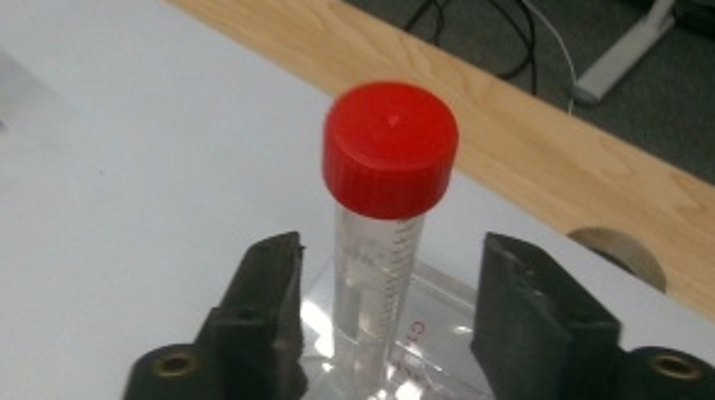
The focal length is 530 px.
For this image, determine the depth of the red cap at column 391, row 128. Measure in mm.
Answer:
80
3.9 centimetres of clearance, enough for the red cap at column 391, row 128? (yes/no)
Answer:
Yes
